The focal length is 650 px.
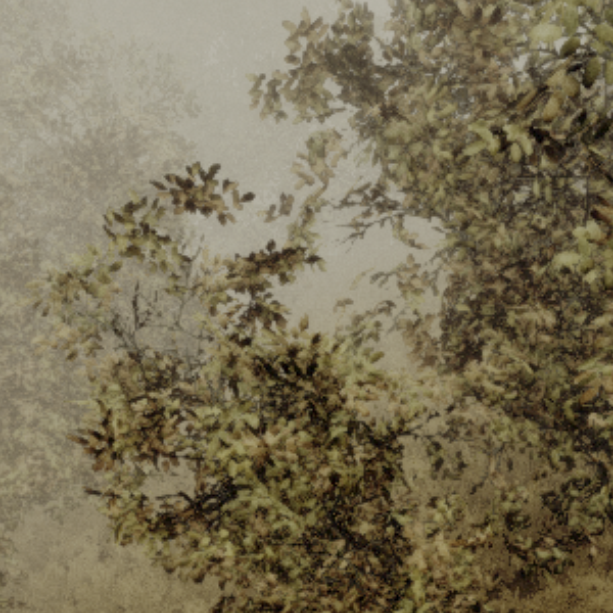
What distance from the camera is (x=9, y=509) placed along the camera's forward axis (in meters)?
7.80

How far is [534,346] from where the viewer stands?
446cm

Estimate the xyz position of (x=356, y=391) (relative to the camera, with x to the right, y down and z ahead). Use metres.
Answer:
(0.19, 0.34, 2.47)

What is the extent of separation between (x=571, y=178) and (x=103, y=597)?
624 centimetres

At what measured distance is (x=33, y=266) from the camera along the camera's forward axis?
8.46 meters

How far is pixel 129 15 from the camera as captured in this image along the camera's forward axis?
23.7 m

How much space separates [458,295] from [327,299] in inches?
575

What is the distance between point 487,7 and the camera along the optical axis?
4.33m

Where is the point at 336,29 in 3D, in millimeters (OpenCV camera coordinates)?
(200, -1773, 4715)

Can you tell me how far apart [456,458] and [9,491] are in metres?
5.37

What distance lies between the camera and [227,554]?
270 centimetres

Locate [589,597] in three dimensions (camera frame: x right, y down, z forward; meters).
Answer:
(2.16, 2.22, 4.64)

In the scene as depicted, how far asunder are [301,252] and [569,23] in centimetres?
183

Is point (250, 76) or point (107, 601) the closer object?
point (250, 76)

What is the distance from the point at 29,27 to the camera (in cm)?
1123

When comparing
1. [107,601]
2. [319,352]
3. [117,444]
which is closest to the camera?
[117,444]

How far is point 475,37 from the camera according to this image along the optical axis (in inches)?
173

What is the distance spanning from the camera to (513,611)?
17.8 feet

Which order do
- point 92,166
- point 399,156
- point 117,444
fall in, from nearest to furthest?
point 117,444
point 399,156
point 92,166

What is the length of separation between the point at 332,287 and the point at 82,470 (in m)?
14.7

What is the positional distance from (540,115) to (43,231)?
346 inches

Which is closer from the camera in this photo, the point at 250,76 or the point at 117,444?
the point at 117,444

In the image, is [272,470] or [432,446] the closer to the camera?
[272,470]
